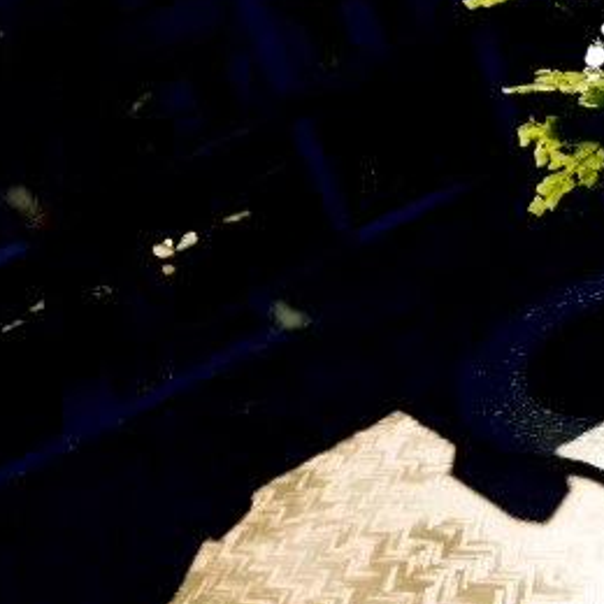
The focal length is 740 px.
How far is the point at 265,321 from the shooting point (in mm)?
16702

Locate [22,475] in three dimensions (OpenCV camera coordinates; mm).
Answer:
(-5507, 3367, 13950)

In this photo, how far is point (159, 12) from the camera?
54.5 ft

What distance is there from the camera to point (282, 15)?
17722 millimetres

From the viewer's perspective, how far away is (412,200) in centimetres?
2077

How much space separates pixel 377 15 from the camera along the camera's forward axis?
738 inches

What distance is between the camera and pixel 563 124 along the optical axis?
6922 mm

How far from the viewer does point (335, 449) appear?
11076 millimetres

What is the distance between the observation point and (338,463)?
10.7 meters

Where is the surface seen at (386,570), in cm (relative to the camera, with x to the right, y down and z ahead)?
(83, 288, 848)

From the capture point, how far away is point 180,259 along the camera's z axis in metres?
17.9

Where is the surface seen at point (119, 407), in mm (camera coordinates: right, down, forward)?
(-3870, 2182, 15187)
